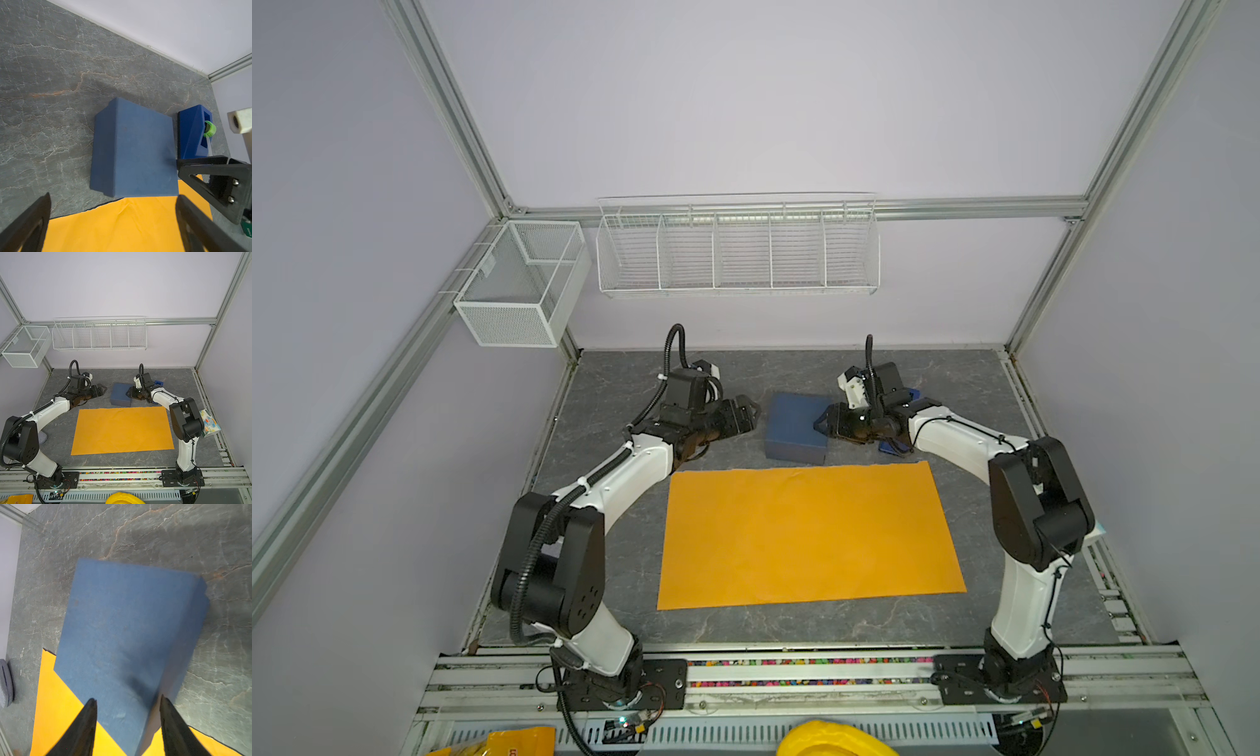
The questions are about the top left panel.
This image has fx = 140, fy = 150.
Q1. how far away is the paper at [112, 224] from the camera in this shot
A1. 0.240 metres

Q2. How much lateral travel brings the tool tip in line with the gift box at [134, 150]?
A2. right 0.039 metres

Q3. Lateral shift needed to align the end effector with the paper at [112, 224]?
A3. right 0.007 metres

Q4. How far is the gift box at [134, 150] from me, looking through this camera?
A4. 0.208 metres

